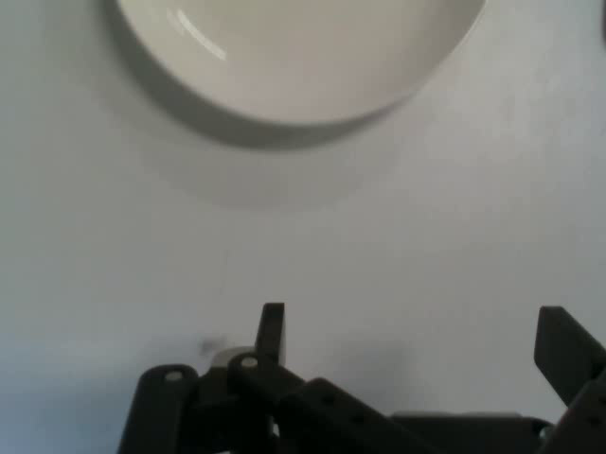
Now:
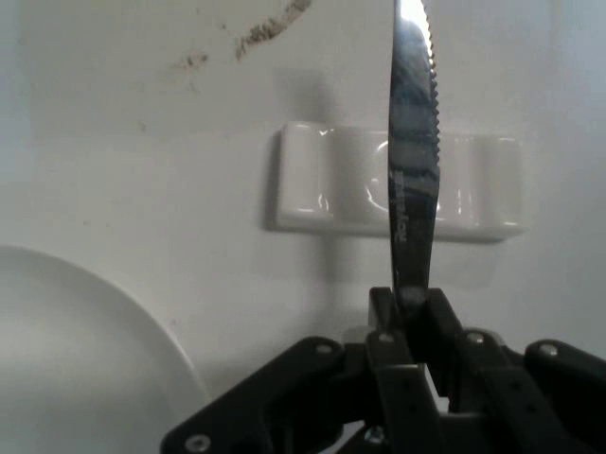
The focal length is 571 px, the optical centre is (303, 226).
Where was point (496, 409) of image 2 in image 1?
on the gripper
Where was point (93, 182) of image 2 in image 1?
out of view
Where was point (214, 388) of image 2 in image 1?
out of view
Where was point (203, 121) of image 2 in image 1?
out of view
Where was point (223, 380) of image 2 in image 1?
out of view
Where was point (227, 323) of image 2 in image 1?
out of view
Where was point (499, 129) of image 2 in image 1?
out of view
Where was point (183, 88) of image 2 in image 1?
out of view
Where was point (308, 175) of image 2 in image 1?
out of view
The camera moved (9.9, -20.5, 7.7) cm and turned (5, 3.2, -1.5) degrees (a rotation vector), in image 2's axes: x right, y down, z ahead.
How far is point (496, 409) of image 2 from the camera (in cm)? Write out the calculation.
In image 1: it moves with the camera, so can't triangulate
Estimated depth ≈ 10.6 cm
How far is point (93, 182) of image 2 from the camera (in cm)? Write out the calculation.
In image 1: out of view, so can't triangulate
Estimated depth ≈ 24.2 cm
